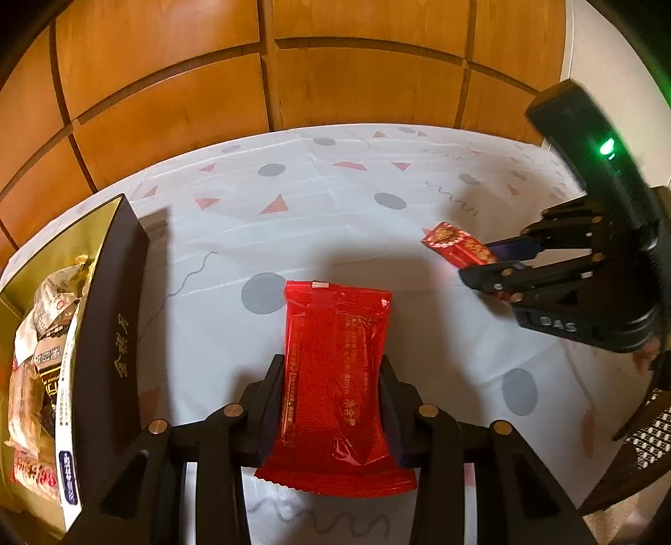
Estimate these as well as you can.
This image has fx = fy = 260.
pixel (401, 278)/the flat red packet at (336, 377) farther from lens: pixel (401, 278)
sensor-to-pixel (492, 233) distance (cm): 20.4
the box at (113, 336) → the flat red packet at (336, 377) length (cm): 12.7
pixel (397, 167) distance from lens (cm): 27.1
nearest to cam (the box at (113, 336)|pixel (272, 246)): box at (113, 336)
